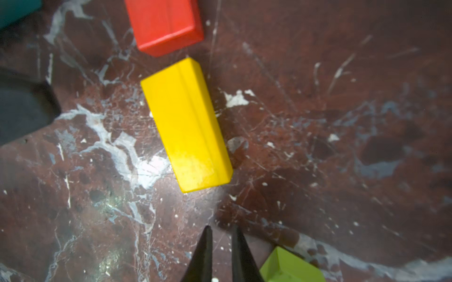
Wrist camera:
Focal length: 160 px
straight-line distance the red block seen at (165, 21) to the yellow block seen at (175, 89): 1 in
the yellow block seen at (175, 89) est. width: 1 in
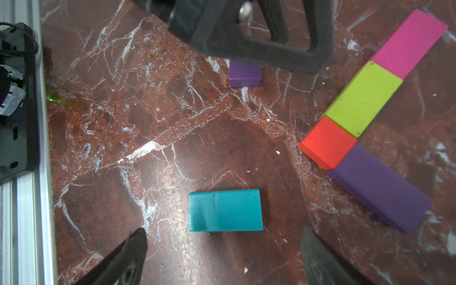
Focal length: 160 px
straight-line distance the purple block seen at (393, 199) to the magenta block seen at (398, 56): 4 in
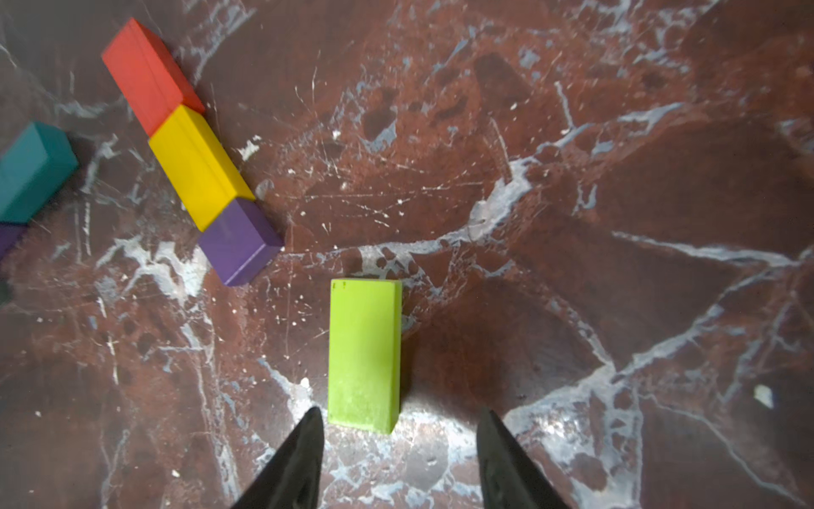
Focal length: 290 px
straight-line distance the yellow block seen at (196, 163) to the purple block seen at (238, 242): 2 in
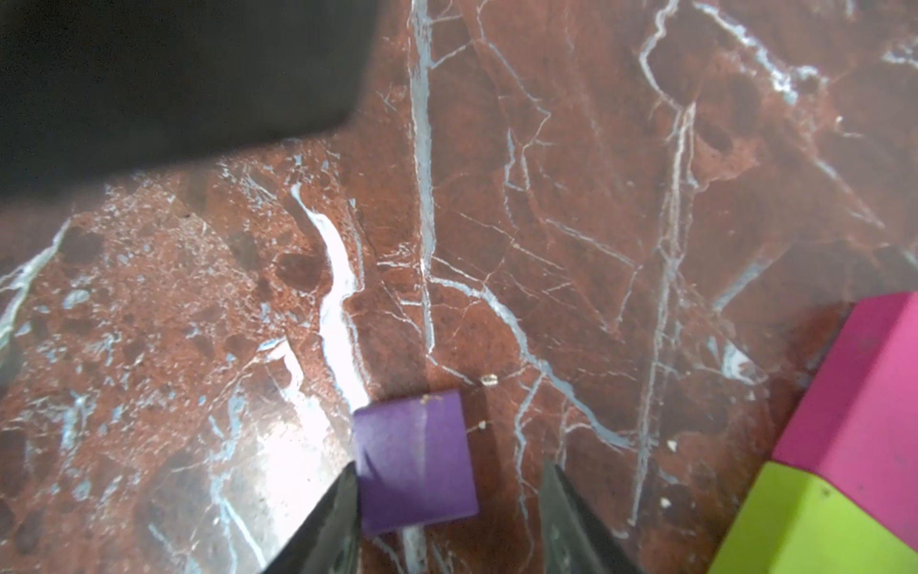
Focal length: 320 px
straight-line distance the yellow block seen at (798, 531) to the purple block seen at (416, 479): 4 in
